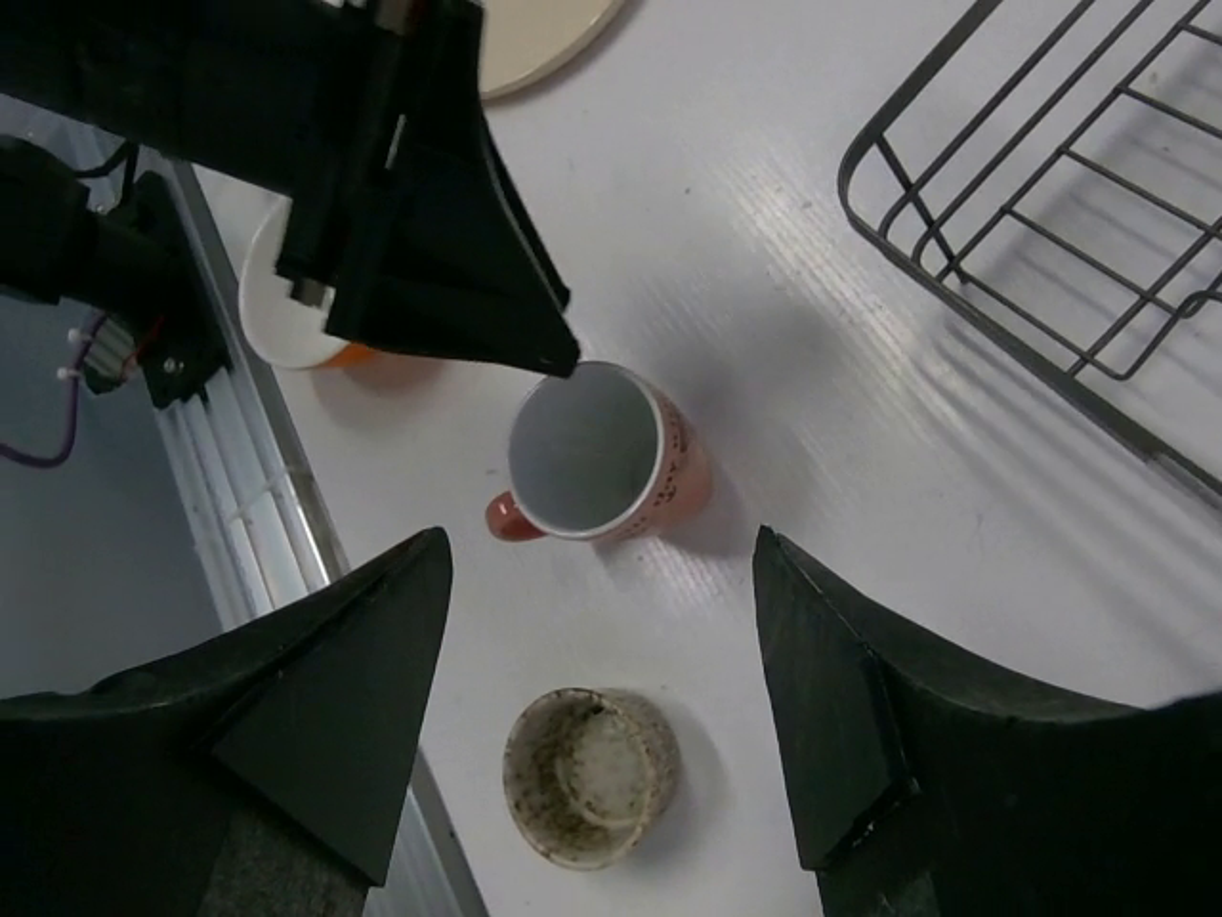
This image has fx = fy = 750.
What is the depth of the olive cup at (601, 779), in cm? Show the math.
Physical span ≈ 7.7 cm
Edge pixels: (503, 779), (678, 779)
Span in the image = 678 - 503 = 175 px
Distance = focal length × physical span / span in the image = 750 × 7.7 / 175 = 33.0 cm
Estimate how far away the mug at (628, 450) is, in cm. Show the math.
Physical span ≈ 7.9 cm
Edge pixels: (508, 450), (703, 450)
Span in the image = 703 - 508 = 195 px
Distance = focal length × physical span / span in the image = 750 × 7.9 / 195 = 30.4 cm
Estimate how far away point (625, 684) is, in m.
0.352
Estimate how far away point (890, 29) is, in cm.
35.2
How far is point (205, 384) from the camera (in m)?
0.520
